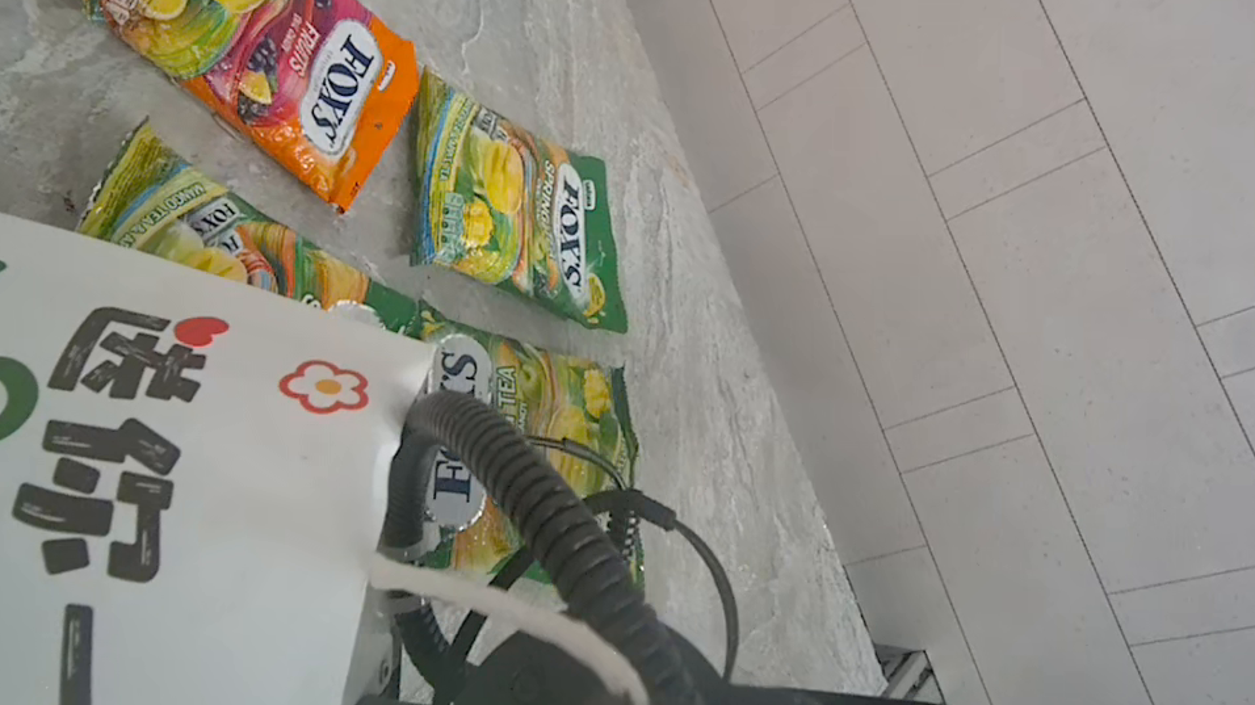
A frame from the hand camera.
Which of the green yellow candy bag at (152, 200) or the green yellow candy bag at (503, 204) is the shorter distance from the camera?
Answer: the green yellow candy bag at (152, 200)
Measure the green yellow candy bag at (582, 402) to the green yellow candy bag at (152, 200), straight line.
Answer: approx. 27.1 cm
